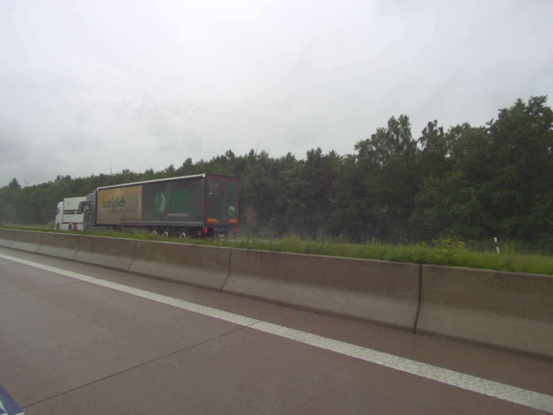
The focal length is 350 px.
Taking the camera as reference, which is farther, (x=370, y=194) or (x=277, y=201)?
(x=370, y=194)

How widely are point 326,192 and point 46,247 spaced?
149 feet

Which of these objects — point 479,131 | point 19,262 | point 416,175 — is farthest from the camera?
point 416,175

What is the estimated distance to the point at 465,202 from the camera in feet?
134

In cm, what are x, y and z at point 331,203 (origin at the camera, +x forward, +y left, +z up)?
(5171, -798, 56)

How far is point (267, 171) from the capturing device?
773 inches

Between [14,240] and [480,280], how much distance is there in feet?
59.5

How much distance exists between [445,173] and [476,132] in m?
7.76

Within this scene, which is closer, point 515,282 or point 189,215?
point 515,282

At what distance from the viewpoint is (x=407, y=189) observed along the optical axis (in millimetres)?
52479

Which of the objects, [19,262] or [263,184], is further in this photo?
[263,184]

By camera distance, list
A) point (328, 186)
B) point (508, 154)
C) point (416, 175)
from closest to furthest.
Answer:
point (508, 154)
point (328, 186)
point (416, 175)

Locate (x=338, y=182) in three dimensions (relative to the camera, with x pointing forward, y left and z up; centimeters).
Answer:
(5246, -914, 357)

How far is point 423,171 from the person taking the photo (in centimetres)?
5848

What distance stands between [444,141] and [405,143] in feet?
17.9

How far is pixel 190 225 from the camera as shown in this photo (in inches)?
815

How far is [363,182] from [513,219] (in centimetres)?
1965

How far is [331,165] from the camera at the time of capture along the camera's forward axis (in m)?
57.9

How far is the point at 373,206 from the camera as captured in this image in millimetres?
52043

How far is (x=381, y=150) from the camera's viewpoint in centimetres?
5469

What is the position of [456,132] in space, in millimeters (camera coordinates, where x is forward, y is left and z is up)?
(53166, -26685, 10898)

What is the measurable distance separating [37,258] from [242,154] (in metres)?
10.1

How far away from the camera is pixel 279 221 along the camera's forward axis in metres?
19.6
